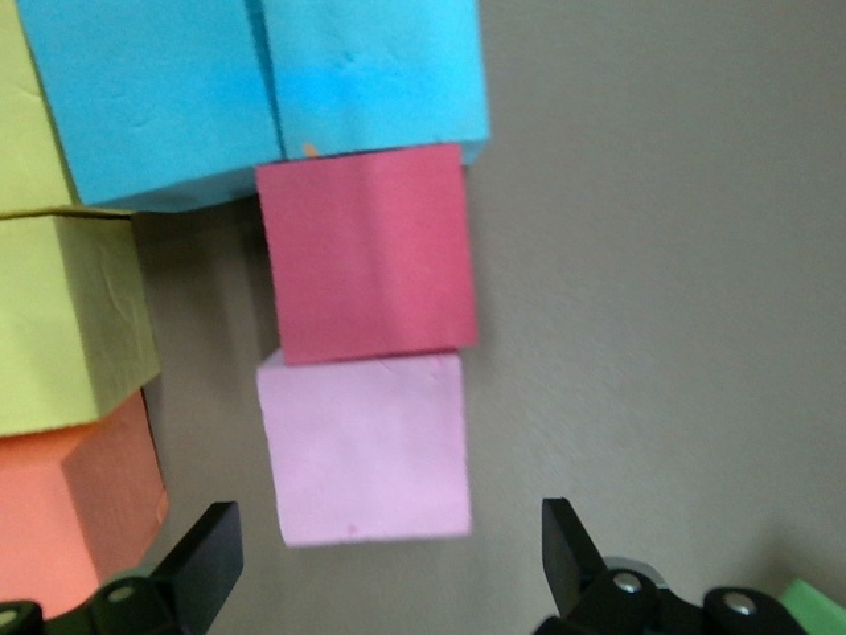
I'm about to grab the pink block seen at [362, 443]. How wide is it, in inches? 2.4 in.
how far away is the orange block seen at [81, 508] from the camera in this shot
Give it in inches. 6.4 in.
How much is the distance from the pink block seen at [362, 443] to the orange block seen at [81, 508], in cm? 9.4 cm.
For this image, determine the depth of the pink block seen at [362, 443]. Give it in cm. 16.2 cm.
